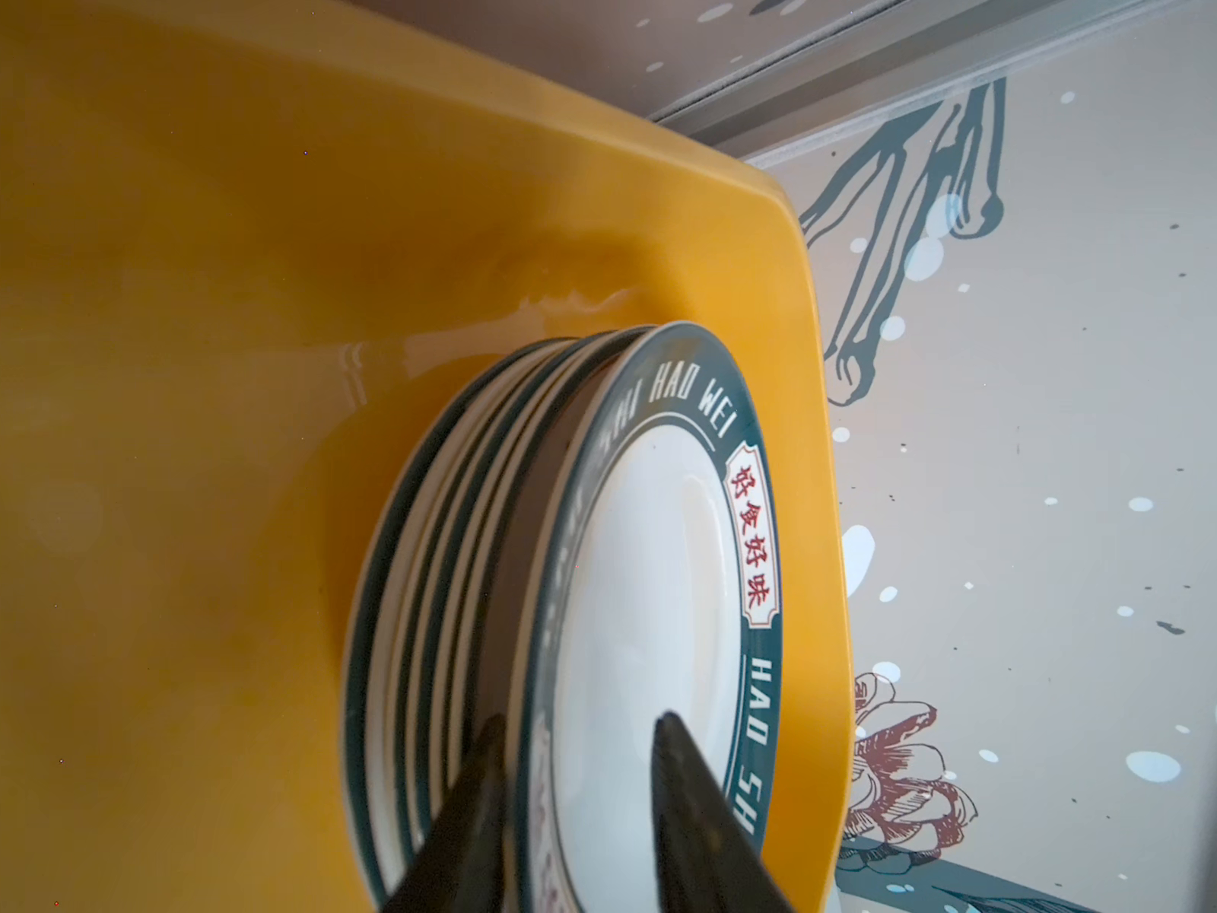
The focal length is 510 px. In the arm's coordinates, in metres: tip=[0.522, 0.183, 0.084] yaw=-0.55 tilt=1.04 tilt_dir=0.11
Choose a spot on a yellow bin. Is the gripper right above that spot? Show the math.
Yellow bin: at (121, 375)
Where the gripper would land: (550, 732)
Offset right in the image ≈ -0.055 m
Offset up in the image ≈ 0.063 m
Image right, in the arm's axes = (cos(yaw), sin(yaw)) = (cos(-0.55), sin(-0.55)) = (0.853, -0.523)
Image up, in the arm's axes = (-sin(yaw), cos(yaw)) = (0.523, 0.853)
Move = offset right * image right + offset up * image up = -0.055 * (0.853, -0.523) + 0.063 * (0.523, 0.853) = (-0.014, 0.083) m
New position = tip + move = (0.522, 0.183) + (-0.014, 0.083) = (0.508, 0.266) m
Distance to move = sqrt((-0.014)^2 + 0.083^2) = 0.084 m
Lined up (within 0.02 m)? 0.084 >= 0.02, so no
